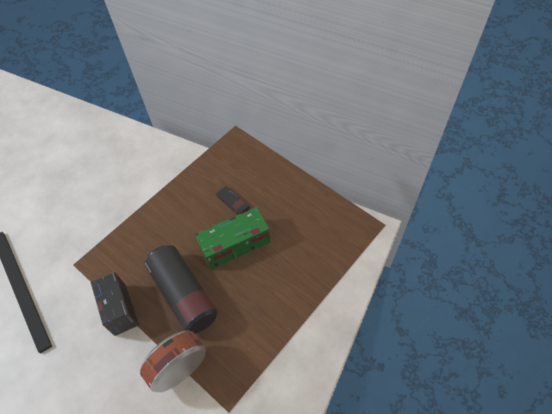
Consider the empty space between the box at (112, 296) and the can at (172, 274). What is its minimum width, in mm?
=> Roughly 39 millimetres
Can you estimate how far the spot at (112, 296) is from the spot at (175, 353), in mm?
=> Roughly 143 millimetres
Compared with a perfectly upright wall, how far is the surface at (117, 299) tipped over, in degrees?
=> Roughly 89°
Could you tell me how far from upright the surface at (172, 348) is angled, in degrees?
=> Roughly 76°
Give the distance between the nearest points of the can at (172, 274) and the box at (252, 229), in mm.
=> Roughly 28 millimetres
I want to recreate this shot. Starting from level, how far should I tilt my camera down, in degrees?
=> Roughly 58°
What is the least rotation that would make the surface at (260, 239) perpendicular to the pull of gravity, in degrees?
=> Roughly 90°
